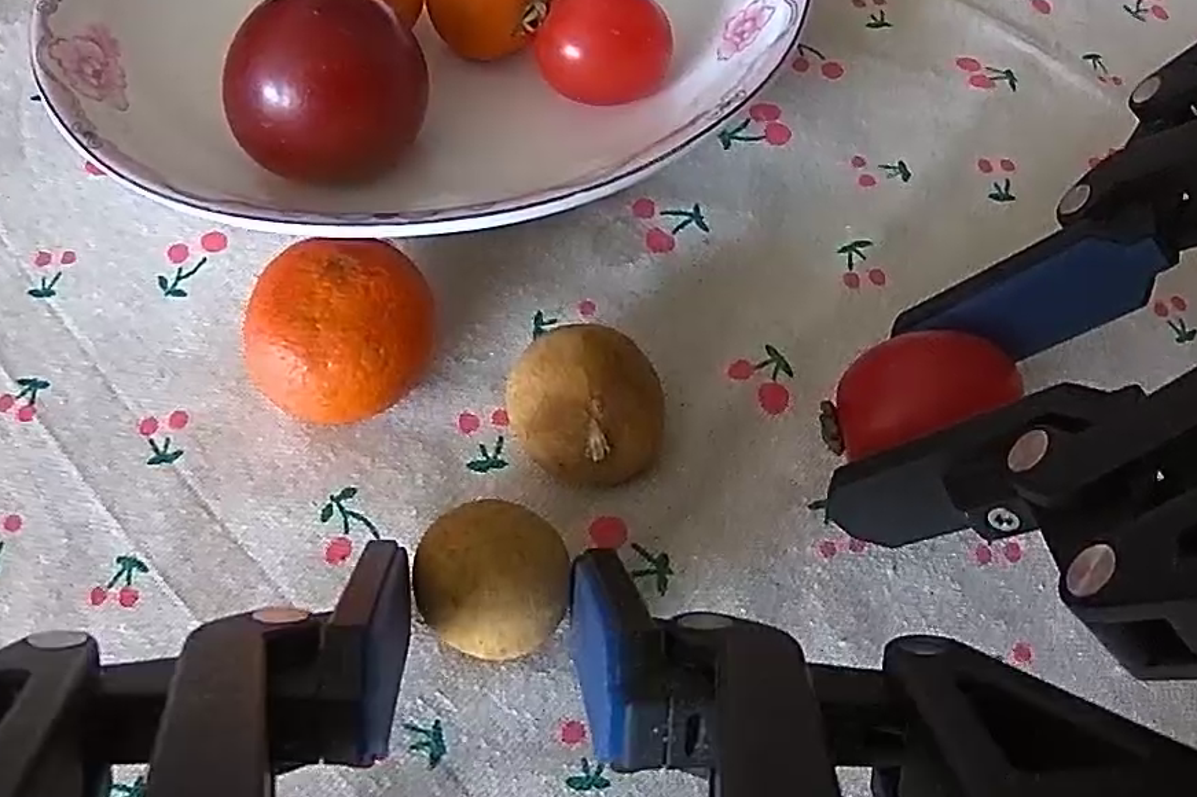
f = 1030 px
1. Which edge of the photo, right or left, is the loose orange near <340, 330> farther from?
right
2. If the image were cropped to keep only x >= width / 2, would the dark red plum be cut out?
yes
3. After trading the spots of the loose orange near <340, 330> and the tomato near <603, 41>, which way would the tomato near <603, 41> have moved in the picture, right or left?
left
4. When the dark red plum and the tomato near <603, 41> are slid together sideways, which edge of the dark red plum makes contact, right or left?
right
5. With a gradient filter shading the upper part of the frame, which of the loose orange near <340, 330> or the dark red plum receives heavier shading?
the dark red plum
